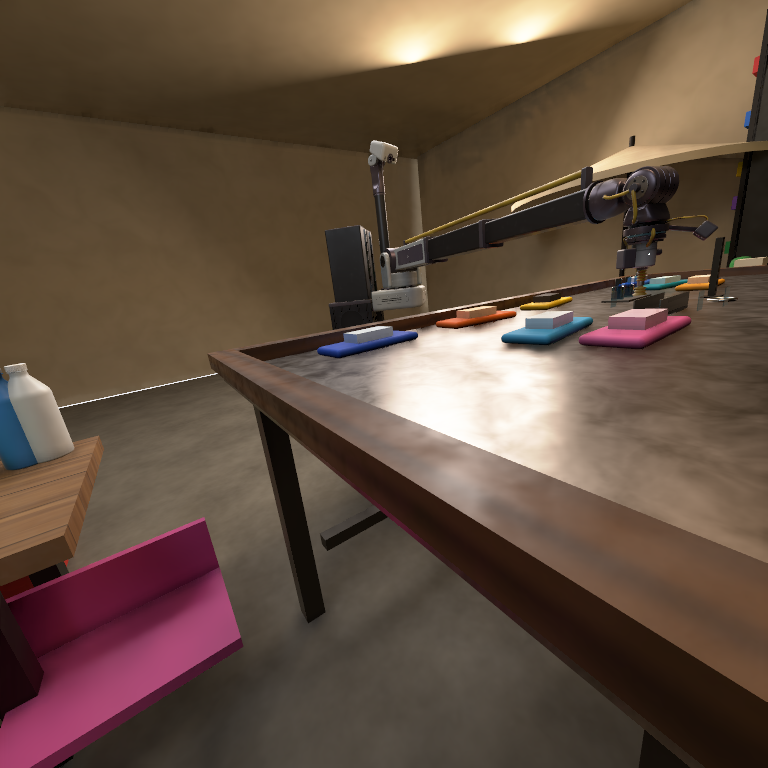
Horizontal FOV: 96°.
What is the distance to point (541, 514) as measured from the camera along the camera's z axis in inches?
6.63

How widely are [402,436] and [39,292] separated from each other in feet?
17.773

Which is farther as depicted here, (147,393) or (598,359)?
(147,393)

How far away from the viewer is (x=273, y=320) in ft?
17.686

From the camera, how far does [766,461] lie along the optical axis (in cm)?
25.3

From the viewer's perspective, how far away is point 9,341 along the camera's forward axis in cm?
379.0

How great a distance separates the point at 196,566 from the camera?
1002 millimetres

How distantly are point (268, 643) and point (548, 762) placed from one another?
0.748 meters

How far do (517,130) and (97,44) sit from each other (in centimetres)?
466.1

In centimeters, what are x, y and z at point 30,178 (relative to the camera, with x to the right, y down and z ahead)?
(-381.0, -221.5, 367.6)

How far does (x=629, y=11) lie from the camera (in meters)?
3.180

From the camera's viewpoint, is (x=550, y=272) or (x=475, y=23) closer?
(x=475, y=23)

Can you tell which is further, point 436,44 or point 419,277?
point 436,44

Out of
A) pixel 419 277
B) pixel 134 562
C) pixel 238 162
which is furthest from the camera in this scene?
pixel 238 162

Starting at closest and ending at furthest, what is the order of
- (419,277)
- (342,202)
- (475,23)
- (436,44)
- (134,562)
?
(134,562)
(419,277)
(475,23)
(436,44)
(342,202)

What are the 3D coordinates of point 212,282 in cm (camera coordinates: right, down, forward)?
(-242.4, -143.5, 482.1)

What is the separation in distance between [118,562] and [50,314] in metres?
4.574

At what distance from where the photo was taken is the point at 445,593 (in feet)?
3.624

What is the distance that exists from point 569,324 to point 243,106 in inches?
194.01

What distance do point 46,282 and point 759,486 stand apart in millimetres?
5615

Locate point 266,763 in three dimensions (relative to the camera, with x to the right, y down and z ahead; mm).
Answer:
(-259, 835, 751)

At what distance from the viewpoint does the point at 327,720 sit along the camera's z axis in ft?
2.669

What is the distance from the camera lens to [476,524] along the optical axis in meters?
0.170
